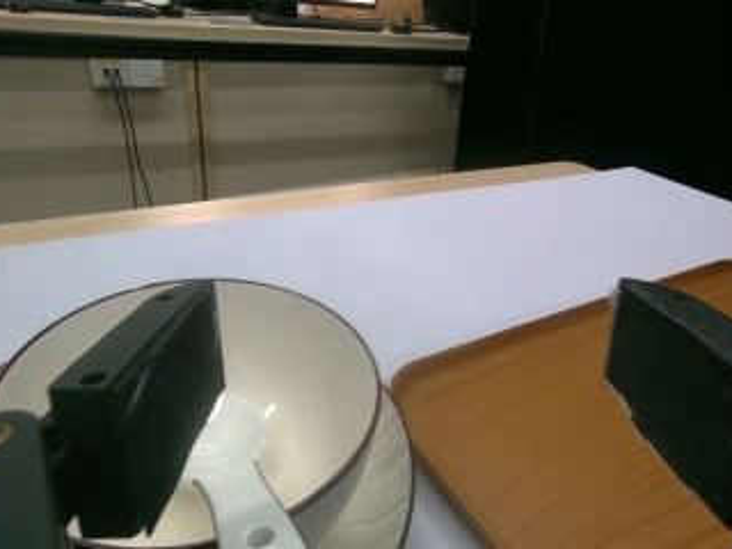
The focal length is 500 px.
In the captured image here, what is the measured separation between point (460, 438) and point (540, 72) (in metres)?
1.445

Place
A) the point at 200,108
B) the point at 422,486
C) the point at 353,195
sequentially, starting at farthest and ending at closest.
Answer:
the point at 200,108 > the point at 353,195 > the point at 422,486

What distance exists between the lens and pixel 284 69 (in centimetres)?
142.2

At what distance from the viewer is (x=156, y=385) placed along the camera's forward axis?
71mm

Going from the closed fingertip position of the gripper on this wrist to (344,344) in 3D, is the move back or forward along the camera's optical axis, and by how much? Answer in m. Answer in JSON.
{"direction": "forward", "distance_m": 0.070}

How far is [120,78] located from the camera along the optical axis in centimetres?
119.1

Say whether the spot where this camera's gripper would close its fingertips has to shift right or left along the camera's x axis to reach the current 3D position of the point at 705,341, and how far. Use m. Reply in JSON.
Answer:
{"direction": "right", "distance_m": 0.040}

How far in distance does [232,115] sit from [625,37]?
3.484 ft

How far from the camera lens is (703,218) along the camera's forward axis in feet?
1.755

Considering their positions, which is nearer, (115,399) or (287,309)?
(115,399)

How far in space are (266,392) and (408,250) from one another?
225 millimetres

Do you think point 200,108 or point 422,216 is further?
point 200,108

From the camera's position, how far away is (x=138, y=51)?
1.035 metres

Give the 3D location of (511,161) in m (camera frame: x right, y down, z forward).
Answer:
(0.453, -0.354, 1.549)

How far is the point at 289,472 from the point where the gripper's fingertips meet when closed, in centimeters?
10.1

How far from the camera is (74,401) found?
0.059 metres

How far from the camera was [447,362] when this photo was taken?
0.896 feet

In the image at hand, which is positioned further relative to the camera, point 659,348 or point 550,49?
point 550,49

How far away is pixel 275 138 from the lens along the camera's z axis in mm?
1505

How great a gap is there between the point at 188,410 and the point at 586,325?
0.299 m

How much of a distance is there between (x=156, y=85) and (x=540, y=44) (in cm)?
103.7

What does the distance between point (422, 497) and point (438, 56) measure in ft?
4.329

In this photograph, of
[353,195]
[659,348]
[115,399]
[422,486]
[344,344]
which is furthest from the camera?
[353,195]

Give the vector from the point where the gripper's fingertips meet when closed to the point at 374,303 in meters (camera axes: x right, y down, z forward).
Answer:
(-0.004, 0.012, 0.219)

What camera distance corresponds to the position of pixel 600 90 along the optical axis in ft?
4.383

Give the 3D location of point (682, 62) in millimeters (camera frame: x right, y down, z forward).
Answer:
(745, -498, 1158)

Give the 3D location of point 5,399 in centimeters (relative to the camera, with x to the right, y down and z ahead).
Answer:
(-10.4, 3.6, 14.1)
